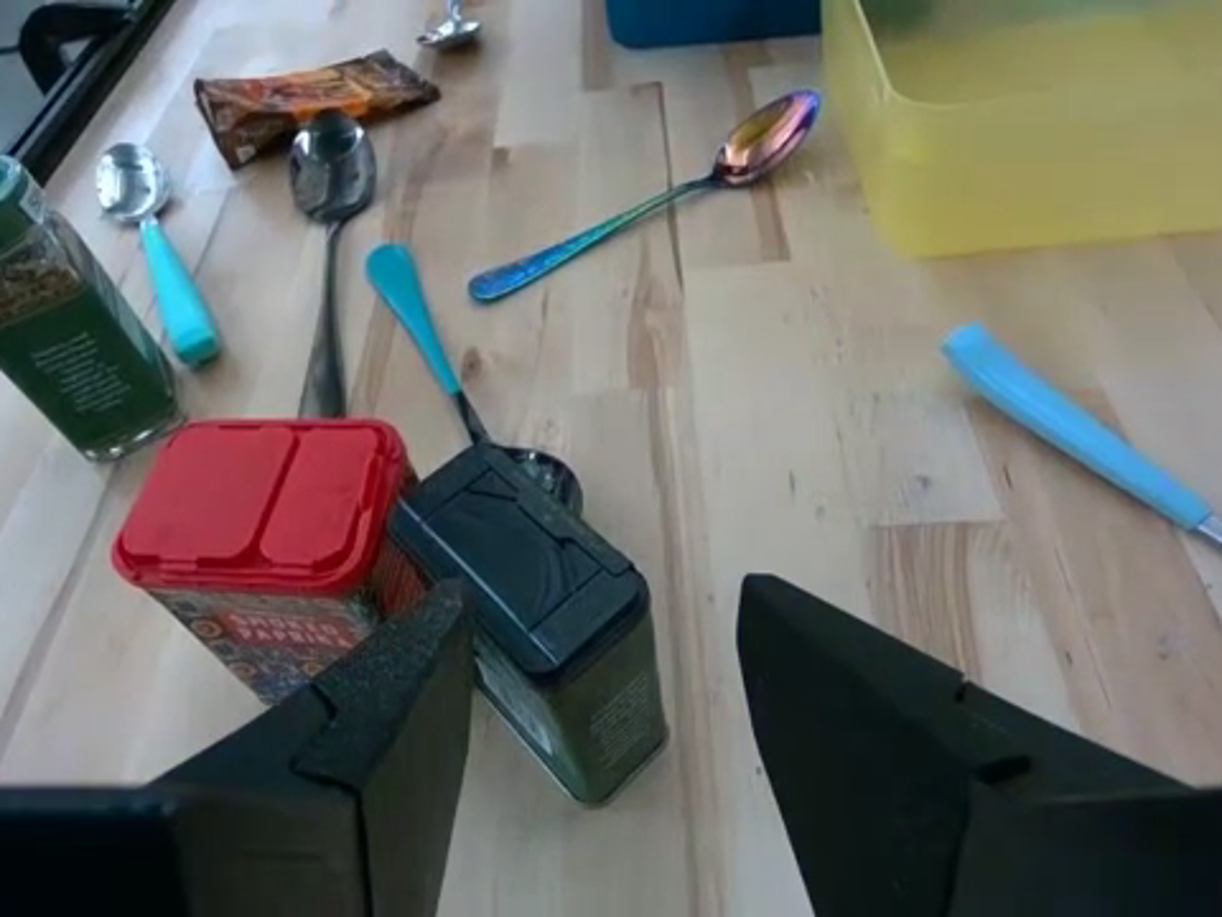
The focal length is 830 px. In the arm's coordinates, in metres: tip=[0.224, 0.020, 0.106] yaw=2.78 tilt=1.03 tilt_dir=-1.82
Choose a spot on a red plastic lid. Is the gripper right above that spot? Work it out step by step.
Red plastic lid: at (266, 495)
Going straight down, the gripper lands at: (662, 848)
Error right in the image ≈ -0.082 m
Error up in the image ≈ 0.060 m
Image right, in the arm's axes = (cos(yaw), sin(yaw)) = (cos(2.78), sin(2.78)) = (-0.935, 0.354)
Image up, in the arm's axes = (-sin(yaw), cos(yaw)) = (-0.354, -0.935)
Move = error right × image right + error up × image up = -0.082 × (-0.935, 0.354) + 0.060 × (-0.354, -0.935) = (0.055, -0.085) m
Goal = tip + move = (0.224, 0.020) + (0.055, -0.085) = (0.279, -0.065) m
Distance to move = √(0.055² + (-0.085)²) = 0.101 m
Lined up (within 0.02 m)? 0.101 ≥ 0.02, so no
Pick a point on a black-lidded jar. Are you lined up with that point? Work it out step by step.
Black-lidded jar: at (482, 531)
Going straight down, the gripper lands at: (662, 848)
Error right in the image ≈ -0.030 m
Error up in the image ≈ 0.044 m
Image right, in the arm's axes = (cos(yaw), sin(yaw)) = (cos(2.78), sin(2.78)) = (-0.935, 0.354)
Image up, in the arm's axes = (-sin(yaw), cos(yaw)) = (-0.354, -0.935)
Move = error right × image right + error up × image up = -0.030 × (-0.935, 0.354) + 0.044 × (-0.354, -0.935) = (0.012, -0.052) m
Goal = tip + move = (0.224, 0.020) + (0.012, -0.052) = (0.236, -0.032) m
Distance to move = √(0.012² + (-0.052)²) = 0.053 m
Lined up (within 0.02 m)? 0.053 ≥ 0.02, so no
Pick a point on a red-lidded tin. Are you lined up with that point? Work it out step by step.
Red-lidded tin: at (255, 546)
Going straight down, the gripper lands at: (662, 848)
Error right in the image ≈ -0.081 m
Error up in the image ≈ 0.046 m
Image right, in the arm's axes = (cos(yaw), sin(yaw)) = (cos(2.78), sin(2.78)) = (-0.935, 0.354)
Image up, in the arm's axes = (-sin(yaw), cos(yaw)) = (-0.354, -0.935)
Move = error right × image right + error up × image up = -0.081 × (-0.935, 0.354) + 0.046 × (-0.354, -0.935) = (0.059, -0.072) m
Goal = tip + move = (0.224, 0.020) + (0.059, -0.072) = (0.283, -0.052) m
Distance to move = √(0.059² + (-0.072)²) = 0.093 m
Lined up (within 0.02 m)? 0.093 ≥ 0.02, so no
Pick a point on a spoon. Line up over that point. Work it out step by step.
Spoon: at (770, 131)
Going straight down, the gripper lands at: (662, 848)
Error right in the image ≈ 0.074 m
Error up in the image ≈ 0.283 m
Image right, in the arm's axes = (cos(yaw), sin(yaw)) = (cos(2.78), sin(2.78)) = (-0.935, 0.354)
Image up, in the arm's axes = (-sin(yaw), cos(yaw)) = (-0.354, -0.935)
Move = error right × image right + error up × image up = 0.074 × (-0.935, 0.354) + 0.283 × (-0.354, -0.935) = (-0.169, -0.238) m
Goal = tip + move = (0.224, 0.020) + (-0.169, -0.238) = (0.055, -0.218) m
Distance to move = √((-0.169)² + (-0.238)²) = 0.292 m
Lined up before the move (within 0.02 m)? 0.292 ≥ 0.02, so no
